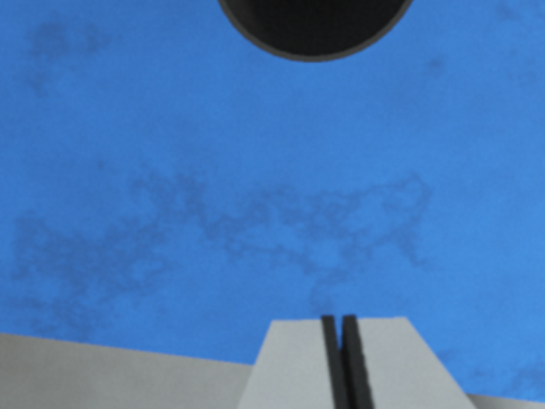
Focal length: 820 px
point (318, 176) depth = 49.7 centimetres
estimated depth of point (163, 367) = 146.4 centimetres
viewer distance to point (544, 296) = 55.1 centimetres
